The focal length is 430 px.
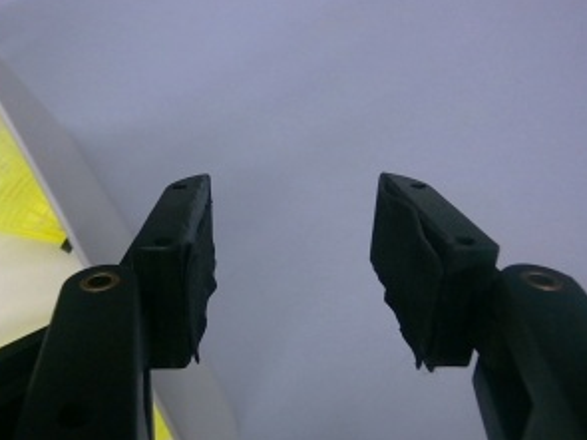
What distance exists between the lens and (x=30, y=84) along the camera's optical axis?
27.2 centimetres

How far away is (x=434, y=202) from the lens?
9.6 centimetres

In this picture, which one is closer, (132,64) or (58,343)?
(58,343)

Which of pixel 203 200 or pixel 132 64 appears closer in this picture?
pixel 203 200

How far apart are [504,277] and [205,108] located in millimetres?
241

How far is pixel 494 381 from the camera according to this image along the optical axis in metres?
0.077

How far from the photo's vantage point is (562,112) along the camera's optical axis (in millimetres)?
310

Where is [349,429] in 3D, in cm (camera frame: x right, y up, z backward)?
(3.2, -12.3, -25.4)

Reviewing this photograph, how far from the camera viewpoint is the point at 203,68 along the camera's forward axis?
0.287 m

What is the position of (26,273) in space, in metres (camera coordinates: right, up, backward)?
(-0.159, -0.032, -0.246)

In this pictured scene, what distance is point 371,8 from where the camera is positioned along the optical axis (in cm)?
31.0

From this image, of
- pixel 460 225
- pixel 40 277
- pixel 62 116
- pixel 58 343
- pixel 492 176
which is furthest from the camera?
pixel 492 176

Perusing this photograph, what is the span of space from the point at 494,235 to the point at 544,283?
22.6 cm

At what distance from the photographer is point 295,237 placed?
0.893 ft

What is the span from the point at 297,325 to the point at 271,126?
0.422ft

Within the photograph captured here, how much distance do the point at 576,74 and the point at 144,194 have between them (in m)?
0.309

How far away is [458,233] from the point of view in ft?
0.275
